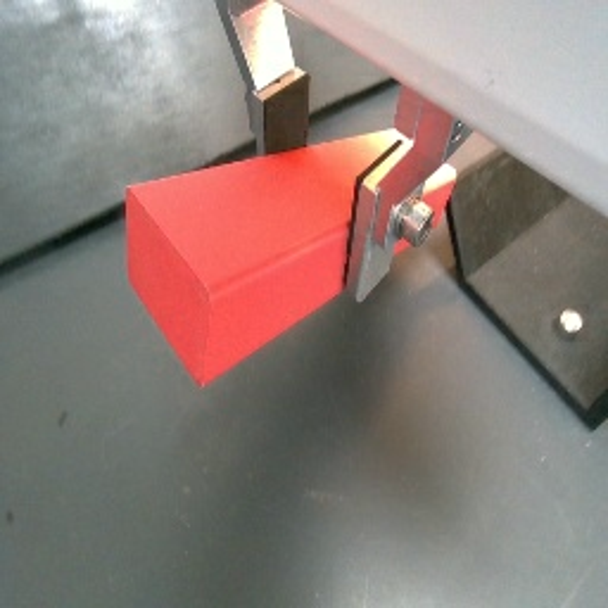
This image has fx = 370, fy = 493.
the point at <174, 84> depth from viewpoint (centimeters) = 24.1
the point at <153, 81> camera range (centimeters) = 23.6
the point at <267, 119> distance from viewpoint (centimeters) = 13.5
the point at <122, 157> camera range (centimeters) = 23.0
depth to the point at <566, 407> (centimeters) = 17.3
